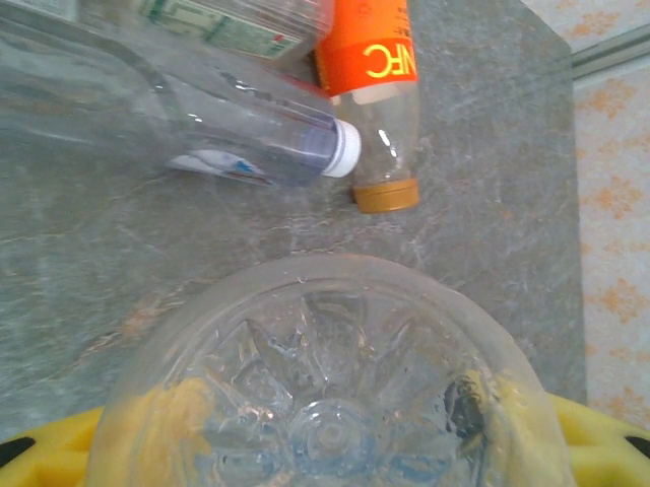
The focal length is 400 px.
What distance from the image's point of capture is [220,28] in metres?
0.178

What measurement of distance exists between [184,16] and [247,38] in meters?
0.031

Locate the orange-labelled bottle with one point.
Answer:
[372, 71]

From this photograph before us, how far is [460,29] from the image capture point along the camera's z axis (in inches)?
14.80

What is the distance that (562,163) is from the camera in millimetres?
511

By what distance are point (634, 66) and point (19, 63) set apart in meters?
0.688

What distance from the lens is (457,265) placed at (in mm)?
348

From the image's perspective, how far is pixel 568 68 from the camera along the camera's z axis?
1.782 ft

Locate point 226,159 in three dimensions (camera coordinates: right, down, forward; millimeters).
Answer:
(-42, -38, 181)

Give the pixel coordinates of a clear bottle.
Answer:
[325, 396]

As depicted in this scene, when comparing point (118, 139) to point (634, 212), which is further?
point (634, 212)

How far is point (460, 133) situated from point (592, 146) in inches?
13.40

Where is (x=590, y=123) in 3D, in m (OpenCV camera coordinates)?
(0.395, -0.177, 0.577)

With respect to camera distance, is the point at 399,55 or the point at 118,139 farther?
the point at 399,55

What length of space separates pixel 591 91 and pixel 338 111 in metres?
0.538

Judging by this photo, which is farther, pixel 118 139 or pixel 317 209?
pixel 317 209

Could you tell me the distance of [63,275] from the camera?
6.58 inches

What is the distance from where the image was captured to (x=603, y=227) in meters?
0.553

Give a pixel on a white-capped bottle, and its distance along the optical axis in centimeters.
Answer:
(254,137), 18.0 centimeters

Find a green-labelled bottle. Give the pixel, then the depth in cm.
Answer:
(218, 25), 17.7 cm

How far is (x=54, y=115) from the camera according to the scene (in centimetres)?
13.9
